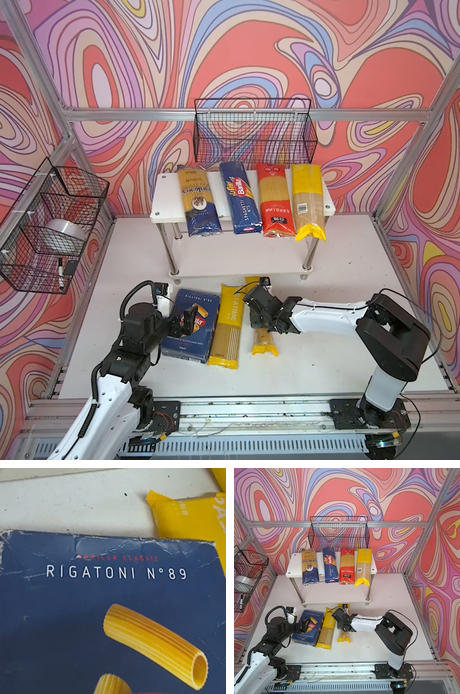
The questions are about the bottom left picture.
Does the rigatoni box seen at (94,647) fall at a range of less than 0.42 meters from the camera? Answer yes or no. Yes
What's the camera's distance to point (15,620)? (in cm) Looks like 15.9 centimeters.
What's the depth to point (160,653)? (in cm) 17.7 centimeters from the camera.
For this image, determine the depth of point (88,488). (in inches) Point (88,488) sits about 11.2 inches away.
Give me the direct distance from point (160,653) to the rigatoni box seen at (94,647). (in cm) I get 3.6 centimeters.
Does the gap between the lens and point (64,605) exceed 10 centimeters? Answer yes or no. Yes
